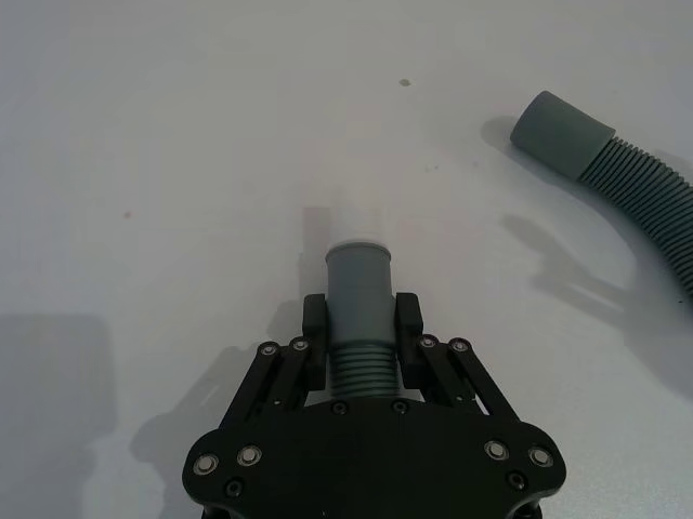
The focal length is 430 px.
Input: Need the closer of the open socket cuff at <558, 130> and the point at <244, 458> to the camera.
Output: point at <244, 458>
